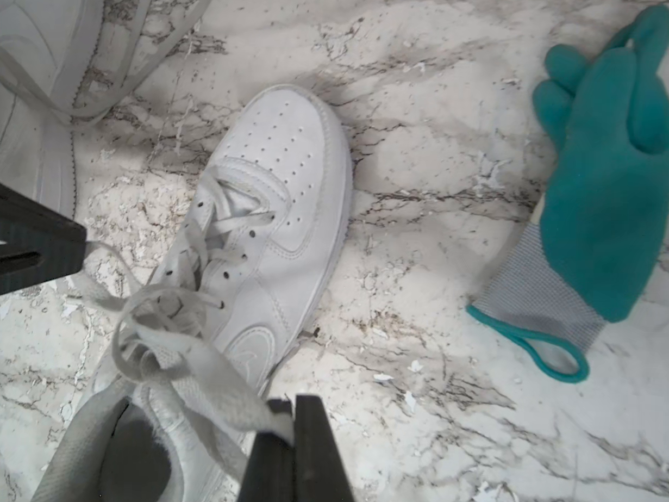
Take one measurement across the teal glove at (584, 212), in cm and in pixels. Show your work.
True size ≈ 20.5 cm
Edge pixels: (538, 364), (647, 8)
Size in the image = √((647 − 538)² + (364 − 8)²) = 372 px
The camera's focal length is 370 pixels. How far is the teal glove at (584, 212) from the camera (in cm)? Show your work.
Distance = focal length × true size ÷ size in the image = 370 × 20.5 ÷ 372 = 20.4 cm
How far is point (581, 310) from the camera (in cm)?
21.5
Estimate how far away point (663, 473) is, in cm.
20.4
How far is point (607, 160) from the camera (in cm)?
19.6
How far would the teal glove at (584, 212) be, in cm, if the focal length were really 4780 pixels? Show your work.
Distance = focal length × true size ÷ size in the image = 4780 × 20.5 ÷ 372 = 263.4 cm
